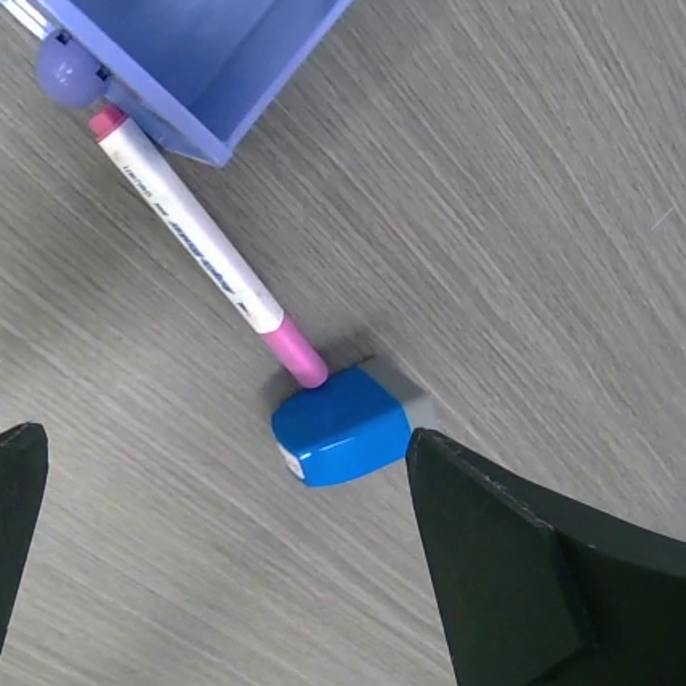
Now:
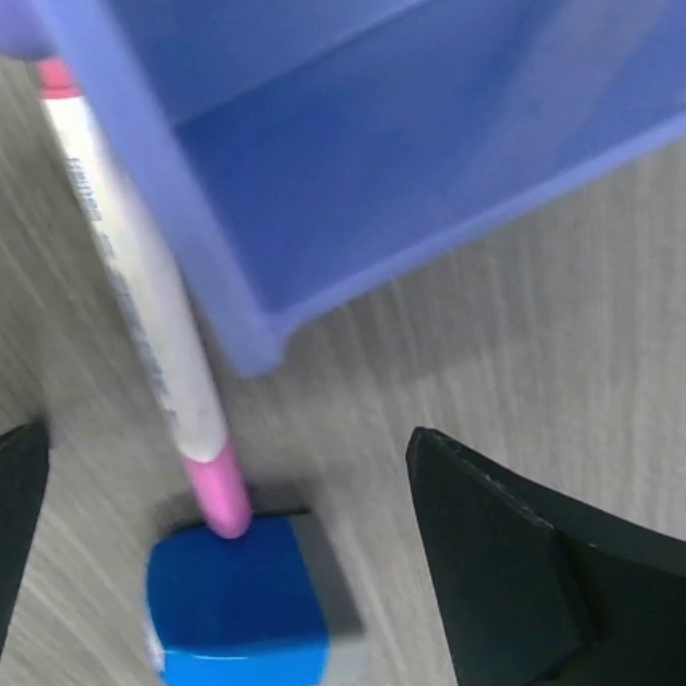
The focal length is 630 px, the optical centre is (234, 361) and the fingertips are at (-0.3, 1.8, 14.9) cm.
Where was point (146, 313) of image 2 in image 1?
[197, 240]
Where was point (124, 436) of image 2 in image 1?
[220, 340]
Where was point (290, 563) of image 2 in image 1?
[368, 387]
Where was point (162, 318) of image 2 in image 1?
[209, 240]
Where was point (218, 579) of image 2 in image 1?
[323, 410]
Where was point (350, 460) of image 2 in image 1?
[380, 307]
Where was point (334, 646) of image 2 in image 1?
[407, 407]
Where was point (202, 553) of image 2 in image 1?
[307, 404]
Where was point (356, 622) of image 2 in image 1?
[418, 390]
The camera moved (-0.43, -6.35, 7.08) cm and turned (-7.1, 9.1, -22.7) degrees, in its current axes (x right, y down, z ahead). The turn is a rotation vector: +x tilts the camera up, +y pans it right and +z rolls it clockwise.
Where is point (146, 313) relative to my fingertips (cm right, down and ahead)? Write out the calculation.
Match in image 1: (197, 240)
Lens distortion: small
Without the rotation = (197, 240) rotated by (7.1, -9.1, 22.7) degrees = (163, 130)
Disparity in y = 130 - 313 = -183 px
Pixels from centre = 130 - 361 = -231 px
Depth = (focal length × move down - pixels from centre × move ahead) / disparity = (630 × (-6.35) - (-231) × 7.08) / (-183) = (-4000.5 - (-1635.48)) / (-183) = -2365.02 / (-183) = 12.9 cm
Right of the camera = (x - centre x) × depth / focal length = (146 - 234) × 12.9 / 630 = -1.8 cm
Down from the camera = (y - centre y) × depth / focal length = (313 - 361) × 12.9 / 630 = -1.0 cm
Offset = (right, down, depth) - fingertips = (-1.8, -1.0, 12.9) - (-0.3, 1.8, 14.9) = (-1.5, -2.8, -2.0) cm
Between the fingers? no
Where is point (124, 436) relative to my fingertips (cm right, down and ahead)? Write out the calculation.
Match in image 1: (220, 340)
Lens distortion: small
Without the rotation = (220, 340) rotated by (7.1, -9.1, 22.7) degrees = (146, 238)
Disparity in y = 238 - 436 = -198 px
Pixels from centre = 238 - 361 = -123 px
Depth = (focal length × move down - pixels from centre × move ahead) / disparity = (630 × (-6.35) - (-123) × 7.08) / (-198) = (-4000.5 - (-870.84)) / (-198) = -3129.66 / (-198) = 15.8 cm
Right of the camera = (x - centre x) × depth / focal length = (124 - 234) × 15.8 / 630 = -2.8 cm
Down from the camera = (y - centre y) × depth / focal length = (436 - 361) × 15.8 / 630 = 1.9 cm
Offset = (right, down, depth) - fingertips = (-2.8, 1.9, 15.8) - (-0.3, 1.8, 14.9) = (-2.5, 0.1, 0.9) cm
Between the fingers? maybe
